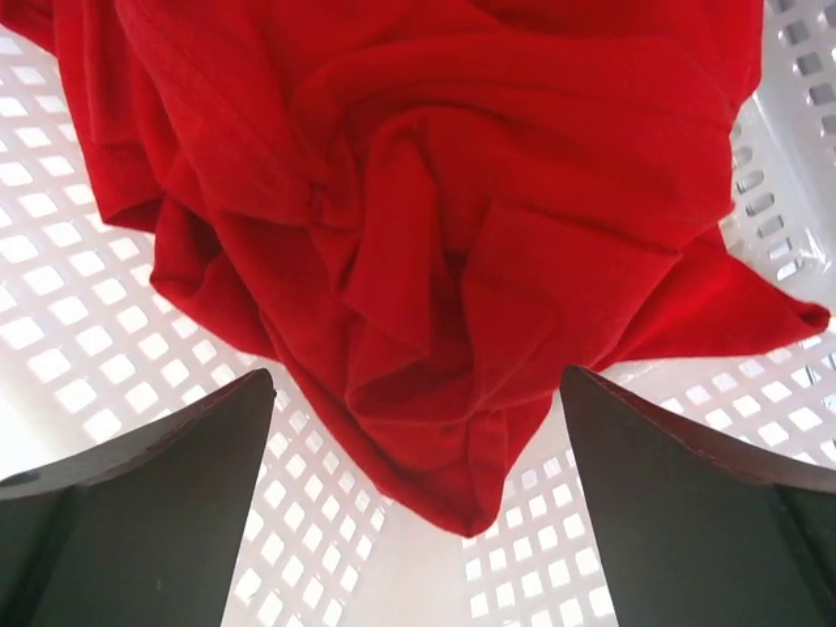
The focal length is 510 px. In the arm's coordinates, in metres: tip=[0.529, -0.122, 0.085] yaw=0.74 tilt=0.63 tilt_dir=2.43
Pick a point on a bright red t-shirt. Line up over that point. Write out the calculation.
Bright red t-shirt: at (444, 196)
Going straight down, the gripper lands at: (415, 379)
Offset right in the picture: about 0.008 m
Offset up in the picture: about 0.052 m
Picture right, in the arm's axes = (cos(yaw), sin(yaw)) = (cos(0.74), sin(0.74)) = (0.738, 0.674)
Picture up, in the arm's axes = (-sin(yaw), cos(yaw)) = (-0.674, 0.738)
Move = offset right * picture right + offset up * picture up = 0.008 * (0.738, 0.674) + 0.052 * (-0.674, 0.738) = (-0.029, 0.044) m
New position = tip + move = (0.529, -0.122) + (-0.029, 0.044) = (0.500, -0.078) m
Length of the move = sqrt((-0.029)^2 + 0.044^2) = 0.053 m
Lined up already (within 0.02 m)? 0.053 >= 0.02, so no
